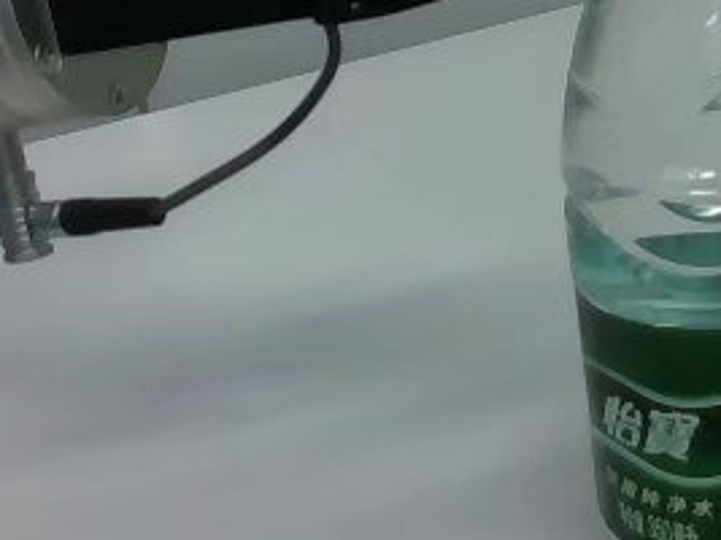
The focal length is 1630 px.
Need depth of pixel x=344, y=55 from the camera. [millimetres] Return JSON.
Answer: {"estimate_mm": 820}
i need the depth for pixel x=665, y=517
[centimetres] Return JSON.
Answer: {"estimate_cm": 32.4}
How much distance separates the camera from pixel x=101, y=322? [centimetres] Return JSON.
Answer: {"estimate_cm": 55.6}
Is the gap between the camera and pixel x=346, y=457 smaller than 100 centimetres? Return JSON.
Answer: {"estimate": true}
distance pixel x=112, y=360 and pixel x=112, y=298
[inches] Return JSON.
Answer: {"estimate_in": 1.9}
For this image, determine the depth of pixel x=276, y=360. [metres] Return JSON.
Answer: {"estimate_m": 0.508}
